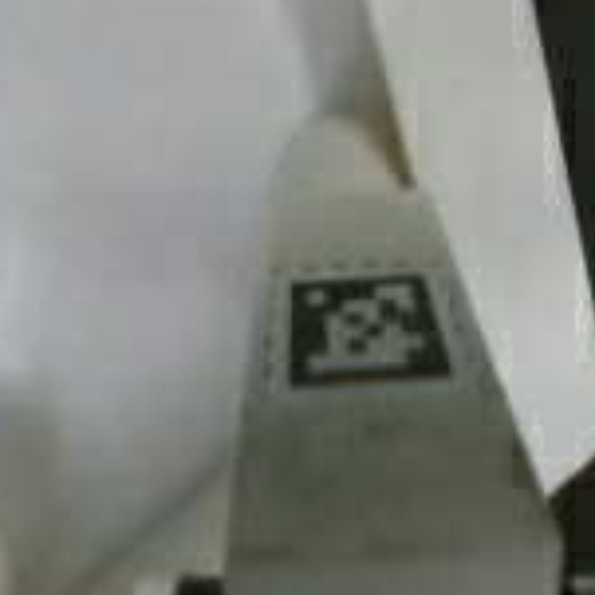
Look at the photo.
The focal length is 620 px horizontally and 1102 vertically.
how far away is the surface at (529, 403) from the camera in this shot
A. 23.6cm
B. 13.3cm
B
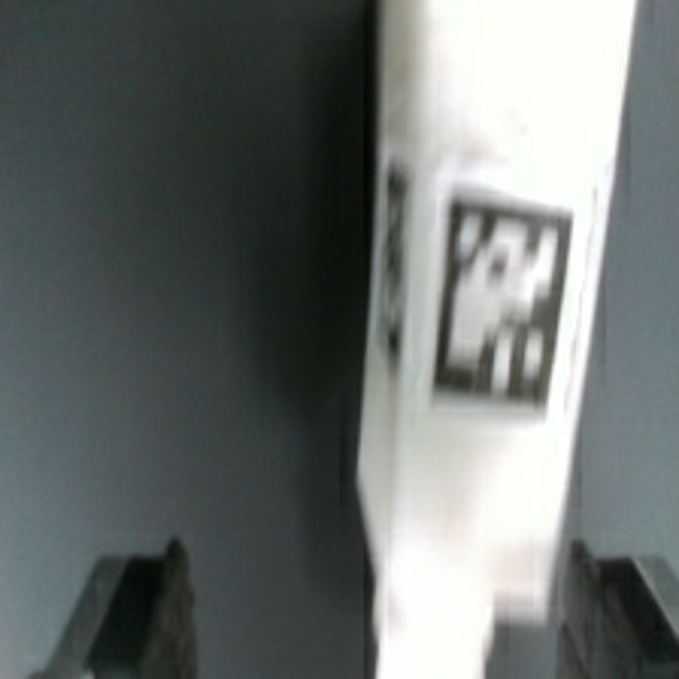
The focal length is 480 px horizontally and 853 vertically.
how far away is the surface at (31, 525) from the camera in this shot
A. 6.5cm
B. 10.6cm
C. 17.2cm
B
